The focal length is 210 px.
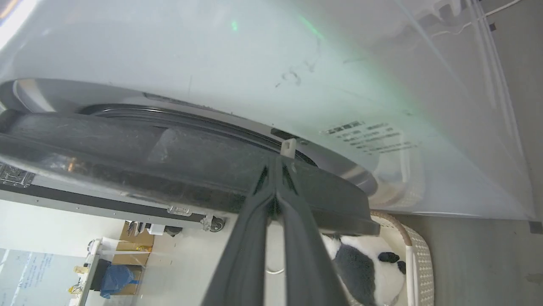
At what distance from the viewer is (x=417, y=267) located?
13.06 inches

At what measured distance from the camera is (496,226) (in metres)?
0.369

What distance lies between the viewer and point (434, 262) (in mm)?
430

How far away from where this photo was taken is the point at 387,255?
42.2 centimetres

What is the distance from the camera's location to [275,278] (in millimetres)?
839

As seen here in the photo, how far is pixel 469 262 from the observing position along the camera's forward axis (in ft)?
1.272

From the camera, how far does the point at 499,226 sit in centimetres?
36.7
